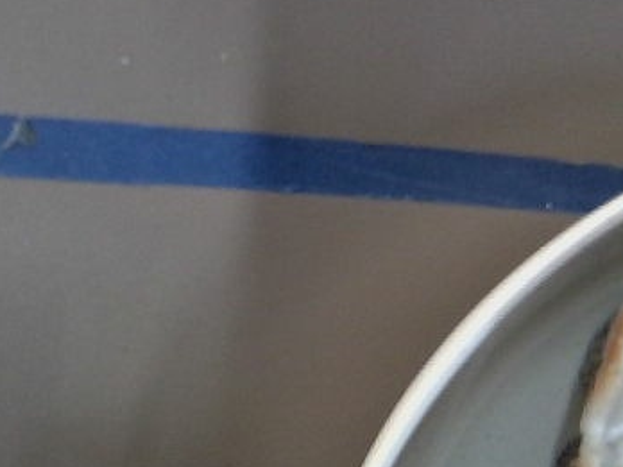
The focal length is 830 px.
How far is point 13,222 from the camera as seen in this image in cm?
13.6

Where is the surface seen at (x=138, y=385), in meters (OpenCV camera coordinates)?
(-0.031, 0.028, 0.147)

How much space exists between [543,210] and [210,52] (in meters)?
0.071

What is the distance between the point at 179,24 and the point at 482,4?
0.054 metres

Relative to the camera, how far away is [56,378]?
0.143 metres

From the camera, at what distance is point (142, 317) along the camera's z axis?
0.145 meters

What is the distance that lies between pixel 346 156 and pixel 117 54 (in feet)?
0.142

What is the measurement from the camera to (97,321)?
143 mm

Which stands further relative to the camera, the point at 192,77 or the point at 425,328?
the point at 425,328

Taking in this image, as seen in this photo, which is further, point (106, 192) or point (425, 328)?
point (425, 328)

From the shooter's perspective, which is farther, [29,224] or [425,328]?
[425,328]

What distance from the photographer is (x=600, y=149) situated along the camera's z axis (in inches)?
6.52

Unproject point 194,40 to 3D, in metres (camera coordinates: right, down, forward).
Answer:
(-0.020, -0.032, 0.140)

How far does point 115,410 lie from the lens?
14.7cm

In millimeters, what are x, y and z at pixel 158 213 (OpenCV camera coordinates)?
(-26, -3, 143)

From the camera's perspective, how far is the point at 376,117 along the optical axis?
0.496ft

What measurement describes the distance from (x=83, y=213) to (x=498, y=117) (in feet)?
0.254

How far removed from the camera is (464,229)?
0.160m

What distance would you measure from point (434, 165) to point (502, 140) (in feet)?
0.046

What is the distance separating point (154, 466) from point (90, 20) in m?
0.079

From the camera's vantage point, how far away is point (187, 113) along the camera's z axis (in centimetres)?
14.1
